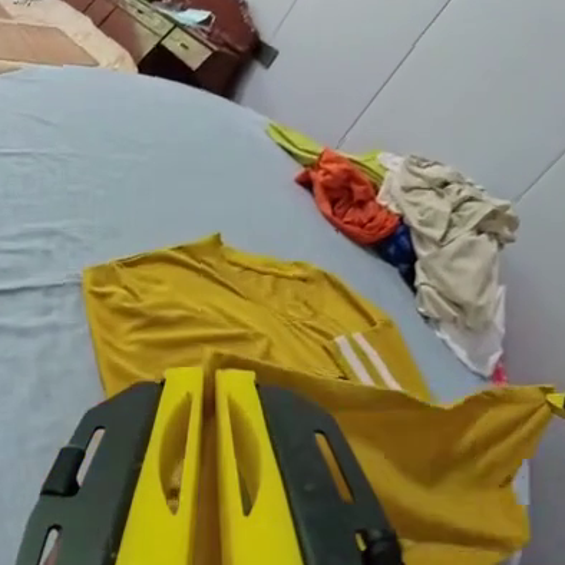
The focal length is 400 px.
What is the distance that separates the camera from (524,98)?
119.3cm

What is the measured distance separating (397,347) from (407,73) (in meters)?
1.171

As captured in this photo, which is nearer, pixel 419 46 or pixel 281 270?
pixel 281 270

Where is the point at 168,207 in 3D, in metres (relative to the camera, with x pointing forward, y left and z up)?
(0.672, 0.188, 0.133)

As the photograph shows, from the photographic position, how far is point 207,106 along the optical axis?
118.0 centimetres

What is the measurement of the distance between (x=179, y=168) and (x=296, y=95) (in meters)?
1.176

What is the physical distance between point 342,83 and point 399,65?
0.841 feet

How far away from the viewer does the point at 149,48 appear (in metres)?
1.945

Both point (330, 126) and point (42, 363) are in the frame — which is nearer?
point (42, 363)

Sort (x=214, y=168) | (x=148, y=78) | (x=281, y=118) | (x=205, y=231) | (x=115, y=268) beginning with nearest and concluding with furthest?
1. (x=115, y=268)
2. (x=205, y=231)
3. (x=214, y=168)
4. (x=148, y=78)
5. (x=281, y=118)

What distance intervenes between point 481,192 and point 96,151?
0.930 meters

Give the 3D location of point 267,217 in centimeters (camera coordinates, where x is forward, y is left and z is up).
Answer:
(84.8, 2.9, 13.6)

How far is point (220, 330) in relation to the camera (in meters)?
0.510

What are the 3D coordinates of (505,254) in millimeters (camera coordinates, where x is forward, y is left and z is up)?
(1294, -754, 125)

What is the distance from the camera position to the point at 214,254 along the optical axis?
619mm

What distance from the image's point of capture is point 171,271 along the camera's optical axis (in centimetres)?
54.5

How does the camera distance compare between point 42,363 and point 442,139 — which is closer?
point 42,363

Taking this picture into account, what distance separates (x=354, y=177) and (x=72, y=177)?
0.691m

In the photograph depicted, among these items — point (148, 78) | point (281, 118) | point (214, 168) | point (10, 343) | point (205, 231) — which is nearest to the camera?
point (10, 343)

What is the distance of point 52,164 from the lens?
58.7 centimetres

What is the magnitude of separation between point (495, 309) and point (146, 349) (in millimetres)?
864

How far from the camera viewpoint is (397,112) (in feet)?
4.878

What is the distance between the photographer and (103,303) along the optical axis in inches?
16.94
